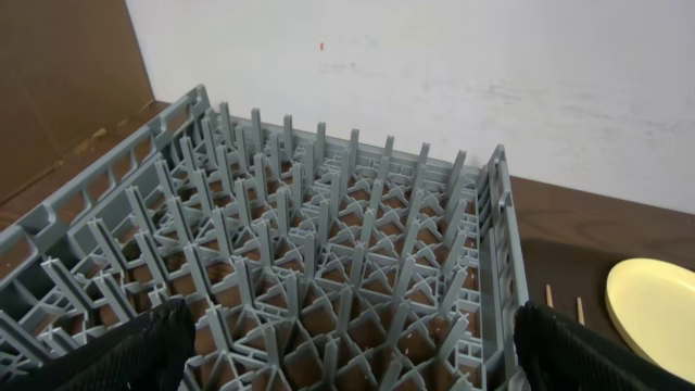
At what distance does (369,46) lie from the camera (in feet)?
1.80

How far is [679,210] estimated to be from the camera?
593 millimetres

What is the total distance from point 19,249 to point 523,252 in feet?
1.95

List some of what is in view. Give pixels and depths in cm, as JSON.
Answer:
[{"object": "grey dish rack", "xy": [325, 250], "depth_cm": 44.9}]

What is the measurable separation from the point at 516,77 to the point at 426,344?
1.329 ft

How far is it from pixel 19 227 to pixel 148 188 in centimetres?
15.8

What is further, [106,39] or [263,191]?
[106,39]

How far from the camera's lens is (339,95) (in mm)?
611

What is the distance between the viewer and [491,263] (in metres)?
0.41

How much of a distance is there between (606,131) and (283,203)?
0.50 metres

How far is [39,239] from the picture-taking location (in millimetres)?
354

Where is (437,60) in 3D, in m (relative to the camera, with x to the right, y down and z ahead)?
(0.133, -0.208, 0.538)

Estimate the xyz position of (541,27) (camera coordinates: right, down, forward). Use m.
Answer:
(0.261, -0.231, 0.478)

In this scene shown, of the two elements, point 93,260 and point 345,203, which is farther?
point 345,203

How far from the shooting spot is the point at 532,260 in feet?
1.58

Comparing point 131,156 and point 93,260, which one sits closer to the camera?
point 93,260

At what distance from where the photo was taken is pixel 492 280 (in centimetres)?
39.7

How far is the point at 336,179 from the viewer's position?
0.52 m
